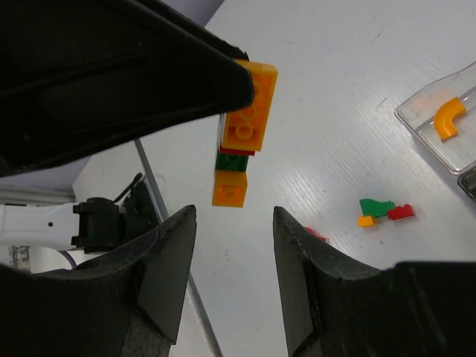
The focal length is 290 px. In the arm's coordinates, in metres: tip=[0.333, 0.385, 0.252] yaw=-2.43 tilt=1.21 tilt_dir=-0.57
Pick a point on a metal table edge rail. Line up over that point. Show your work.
Metal table edge rail: at (160, 197)
Where the gripper would land: (233, 213)
Gap right in the image ≈ -0.374 m
Gap up in the image ≈ 0.077 m
Image right, in the arm's axes = (cos(yaw), sin(yaw)) = (cos(-2.43), sin(-2.43)) = (-0.757, -0.653)
Image up, in the arm's axes = (-sin(yaw), cos(yaw)) = (0.653, -0.757)
Move = gap right * image right + gap up * image up = -0.374 * (-0.757, -0.653) + 0.077 * (0.653, -0.757) = (0.333, 0.186) m
Target = tip + move = (0.333, 0.385) + (0.333, 0.186) = (0.666, 0.571) m
Distance to move = sqrt(0.333^2 + 0.186^2) = 0.381 m
Already lined up (within 0.02 m)? 0.381 >= 0.02, so no
